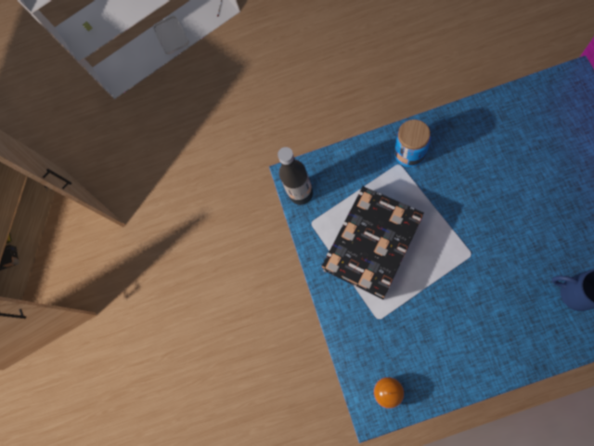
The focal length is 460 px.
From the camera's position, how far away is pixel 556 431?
1247mm

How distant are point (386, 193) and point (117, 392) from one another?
1.41 m

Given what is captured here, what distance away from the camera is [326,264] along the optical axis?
3.321ft

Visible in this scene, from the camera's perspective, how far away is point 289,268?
1902 millimetres

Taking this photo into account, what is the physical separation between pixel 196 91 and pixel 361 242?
1.50 meters

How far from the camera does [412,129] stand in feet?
3.36

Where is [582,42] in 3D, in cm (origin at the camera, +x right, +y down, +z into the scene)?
(126.8, -80.2, 199.4)

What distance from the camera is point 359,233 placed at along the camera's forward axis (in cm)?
102.0

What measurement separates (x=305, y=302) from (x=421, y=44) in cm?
129.1

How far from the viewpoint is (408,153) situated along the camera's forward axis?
1041 mm

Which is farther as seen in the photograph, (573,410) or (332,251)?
(573,410)

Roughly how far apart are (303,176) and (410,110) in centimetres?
120.5

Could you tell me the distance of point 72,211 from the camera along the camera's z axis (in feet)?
6.96

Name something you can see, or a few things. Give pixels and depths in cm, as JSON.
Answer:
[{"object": "bottle", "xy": [294, 177], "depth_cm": 98.0}, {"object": "jar", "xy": [412, 143], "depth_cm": 101.6}, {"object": "mug", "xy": [593, 287], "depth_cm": 97.3}, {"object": "box", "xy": [372, 242], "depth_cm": 101.1}]

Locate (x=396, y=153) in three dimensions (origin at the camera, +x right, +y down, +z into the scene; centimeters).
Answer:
(23.9, -16.5, 109.2)

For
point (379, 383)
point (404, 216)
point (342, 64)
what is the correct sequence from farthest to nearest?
point (342, 64)
point (404, 216)
point (379, 383)

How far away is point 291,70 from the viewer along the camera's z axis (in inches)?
85.26

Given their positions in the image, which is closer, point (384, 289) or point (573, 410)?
point (384, 289)
